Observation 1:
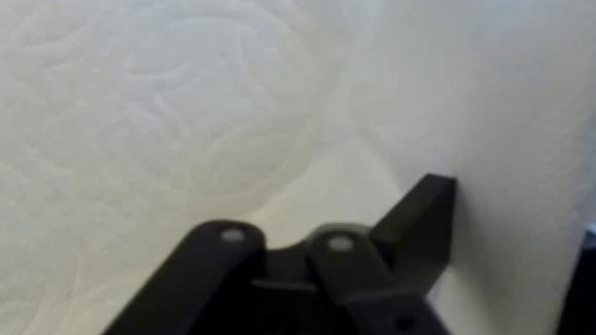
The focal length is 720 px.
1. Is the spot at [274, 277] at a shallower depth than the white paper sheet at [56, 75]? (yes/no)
Yes.
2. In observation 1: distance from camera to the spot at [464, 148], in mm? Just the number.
154
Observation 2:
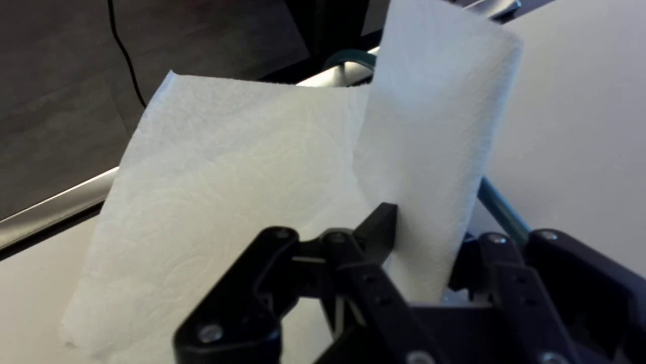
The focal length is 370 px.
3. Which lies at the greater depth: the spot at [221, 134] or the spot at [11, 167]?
spot at [11, 167]
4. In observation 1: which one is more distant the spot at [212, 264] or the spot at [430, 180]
spot at [430, 180]
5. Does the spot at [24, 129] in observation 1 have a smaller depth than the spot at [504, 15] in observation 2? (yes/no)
Yes.
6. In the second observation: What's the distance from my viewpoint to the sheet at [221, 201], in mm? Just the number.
200
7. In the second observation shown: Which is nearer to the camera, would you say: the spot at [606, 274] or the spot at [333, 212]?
spot at [606, 274]
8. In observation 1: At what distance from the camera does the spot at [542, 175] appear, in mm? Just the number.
135
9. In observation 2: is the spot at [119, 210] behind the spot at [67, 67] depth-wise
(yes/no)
No.
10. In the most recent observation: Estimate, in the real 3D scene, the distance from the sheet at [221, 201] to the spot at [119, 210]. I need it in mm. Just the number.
53
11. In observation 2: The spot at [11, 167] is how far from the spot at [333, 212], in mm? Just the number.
1207
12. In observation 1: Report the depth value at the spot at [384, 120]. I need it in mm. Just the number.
179
